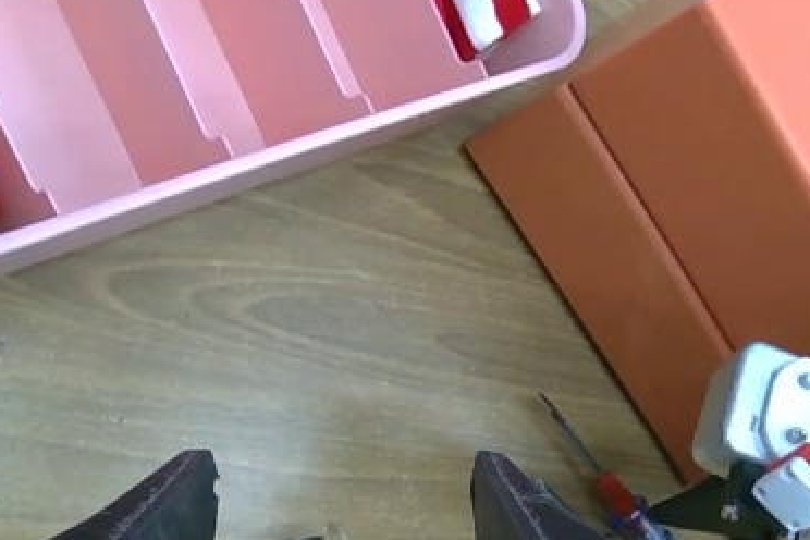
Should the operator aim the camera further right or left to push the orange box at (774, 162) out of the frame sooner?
Left.
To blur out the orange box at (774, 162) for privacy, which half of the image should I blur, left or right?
Right.
